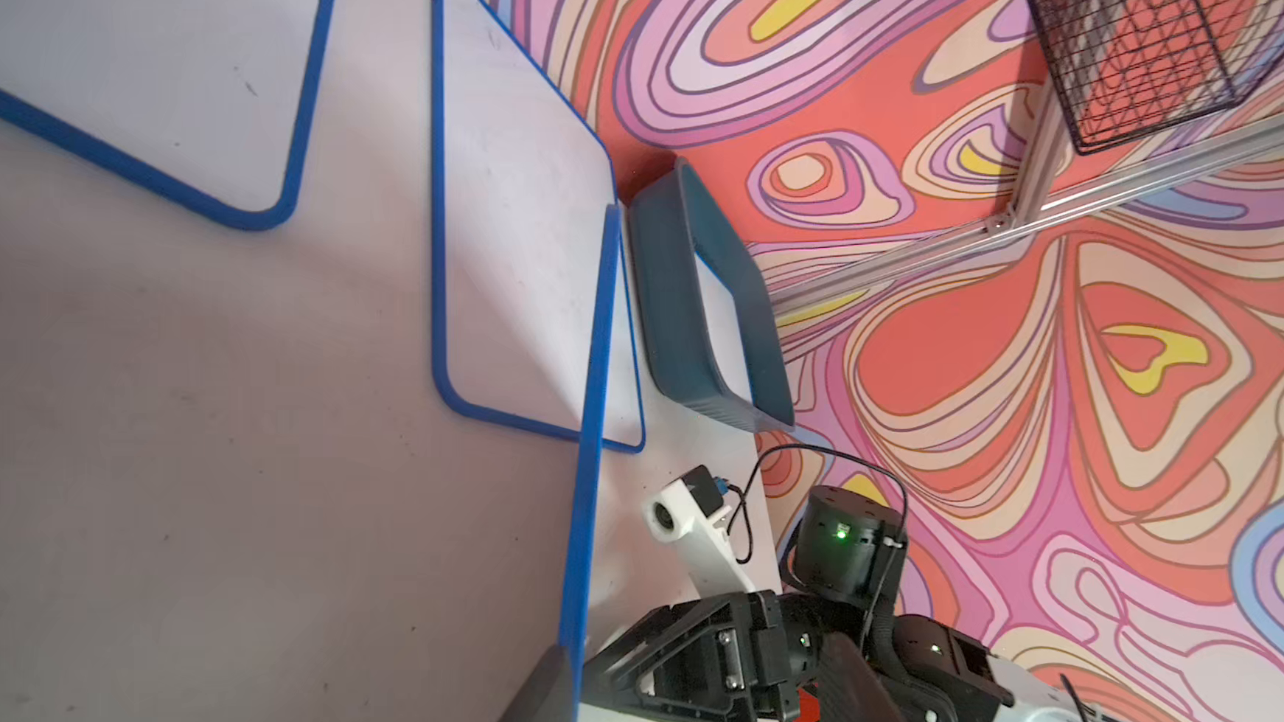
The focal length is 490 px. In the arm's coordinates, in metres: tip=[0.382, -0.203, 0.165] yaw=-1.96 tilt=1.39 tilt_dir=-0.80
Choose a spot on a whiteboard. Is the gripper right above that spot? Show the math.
Whiteboard: at (522, 166)
Going straight down, the gripper lands at: (215, 719)
Error right in the image ≈ 0.028 m
Error up in the image ≈ 0.326 m
Image right, in the arm's axes = (cos(yaw), sin(yaw)) = (cos(-1.96), sin(-1.96)) = (-0.379, -0.925)
Image up, in the arm's axes = (-sin(yaw), cos(yaw)) = (0.925, -0.379)
Move = error right × image right + error up × image up = 0.028 × (-0.379, -0.925) + 0.326 × (0.925, -0.379) = (0.291, -0.149) m
Target = tip + move = (0.382, -0.203) + (0.291, -0.149) = (0.673, -0.352) m
Distance to move = √(0.291² + (-0.149)²) = 0.327 m
Lined up (within 0.02 m)? 0.327 ≥ 0.02, so no
